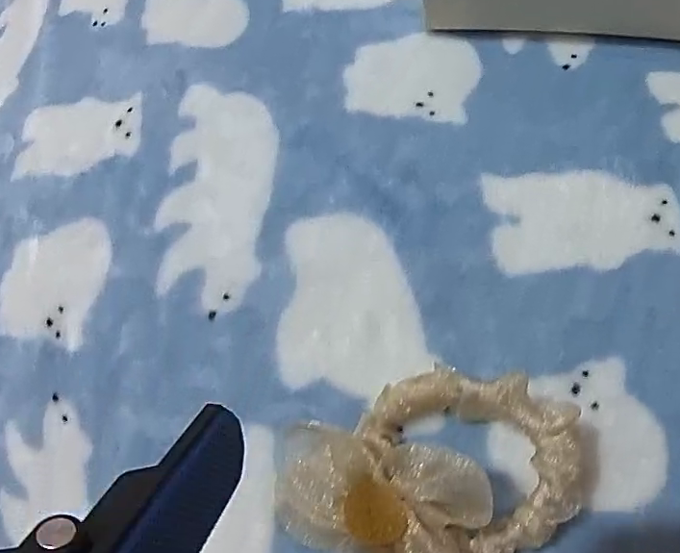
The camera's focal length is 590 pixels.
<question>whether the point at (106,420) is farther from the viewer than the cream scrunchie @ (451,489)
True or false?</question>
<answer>true</answer>
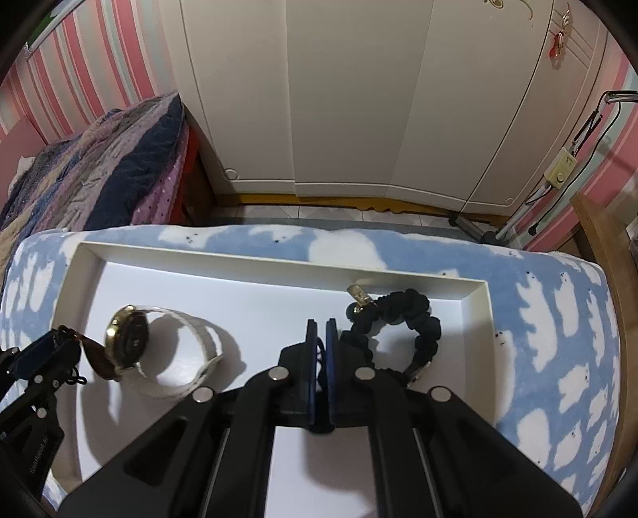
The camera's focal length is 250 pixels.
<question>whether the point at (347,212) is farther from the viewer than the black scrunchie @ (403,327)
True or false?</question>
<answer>true</answer>
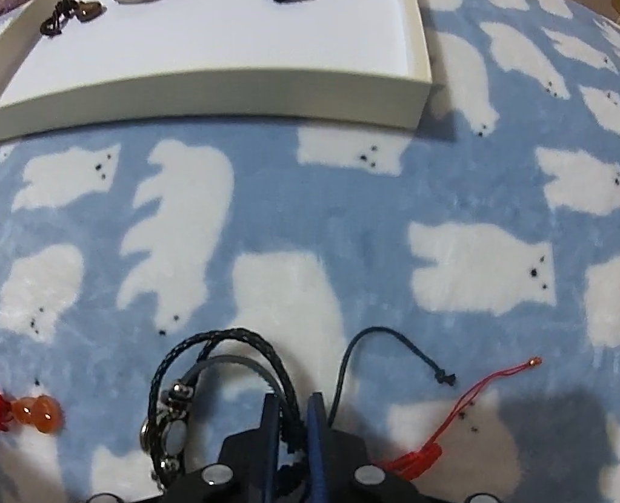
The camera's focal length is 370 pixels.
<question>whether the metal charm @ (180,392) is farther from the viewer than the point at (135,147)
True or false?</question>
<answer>false</answer>
